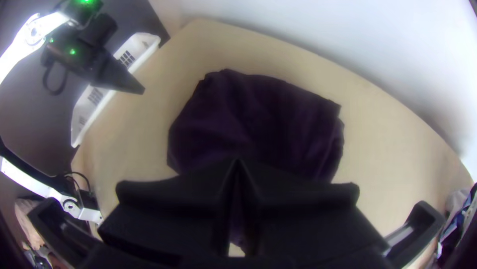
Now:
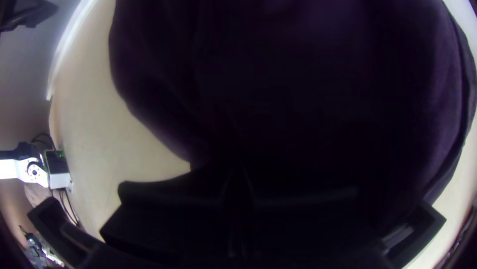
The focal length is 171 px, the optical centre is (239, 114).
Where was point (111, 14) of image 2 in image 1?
[148, 103]
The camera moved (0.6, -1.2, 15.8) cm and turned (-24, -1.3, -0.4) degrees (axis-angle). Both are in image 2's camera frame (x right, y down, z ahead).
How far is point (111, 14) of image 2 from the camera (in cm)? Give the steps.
Match in image 1: (148, 103)
Lens distortion: too large to triangulate
Depth ≈ 20.3 cm
